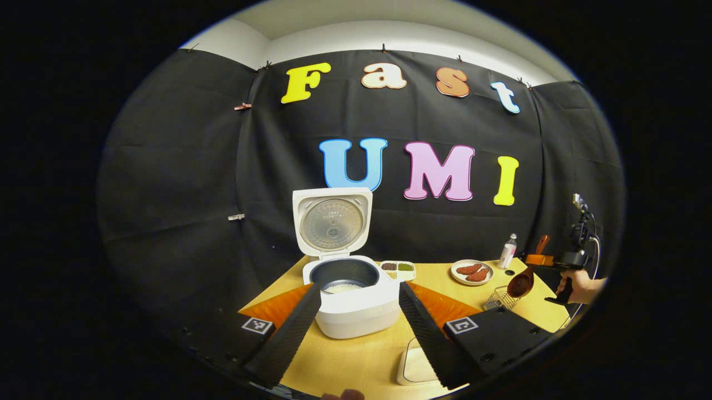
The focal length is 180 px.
What margin of depth does the spot at pixel [382, 99] have over the dark inner pot at [344, 274]? -> 172 mm
Check if the spot at pixel [435, 195] is closer to camera than the spot at pixel [368, 301]. (yes/no) -> No
Kindly provide the distance between the dark inner pot at [344, 274] and the spot at pixel [360, 126]. -> 737 mm
I need to know: is the spot at pixel [428, 125] over 1400 mm from the camera? (yes/no) -> No
What's the distance from my viewpoint to the spot at pixel [480, 281]? -> 524 mm
Depth to the spot at pixel [497, 214], please. -> 735 mm
What is the direct line distance between the spot at pixel [428, 125] and the spot at pixel [368, 301]? -> 844 mm
